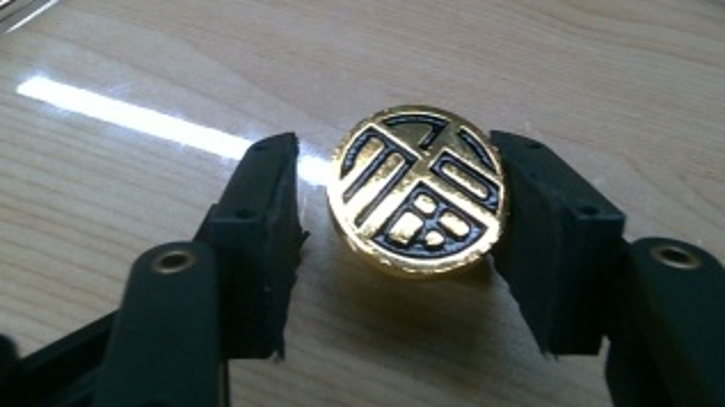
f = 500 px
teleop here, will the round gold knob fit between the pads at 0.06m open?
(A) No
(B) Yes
B

